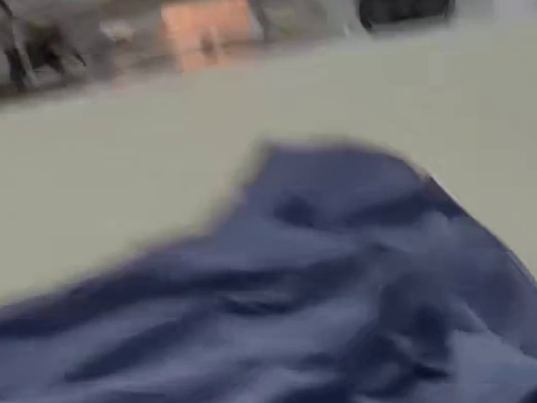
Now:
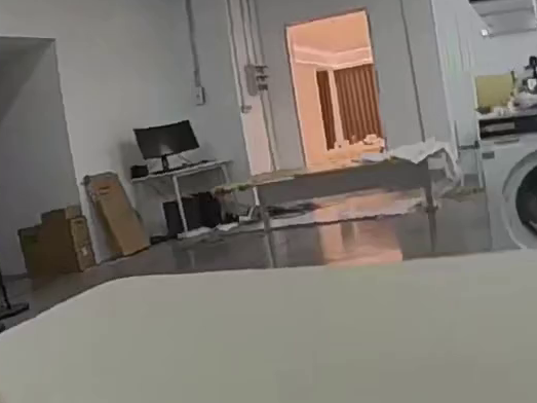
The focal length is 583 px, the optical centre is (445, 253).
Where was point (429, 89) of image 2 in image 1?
out of view
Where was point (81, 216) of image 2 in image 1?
out of view
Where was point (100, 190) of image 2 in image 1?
out of view
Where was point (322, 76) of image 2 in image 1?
out of view
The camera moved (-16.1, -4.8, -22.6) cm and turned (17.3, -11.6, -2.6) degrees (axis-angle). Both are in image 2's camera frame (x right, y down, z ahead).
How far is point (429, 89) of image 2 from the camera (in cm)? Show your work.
Same point in image 1: out of view, so can't triangulate
Depth ≈ 717.6 cm
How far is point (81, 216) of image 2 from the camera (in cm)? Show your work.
Same point in image 1: out of view, so can't triangulate
Depth ≈ 510.2 cm
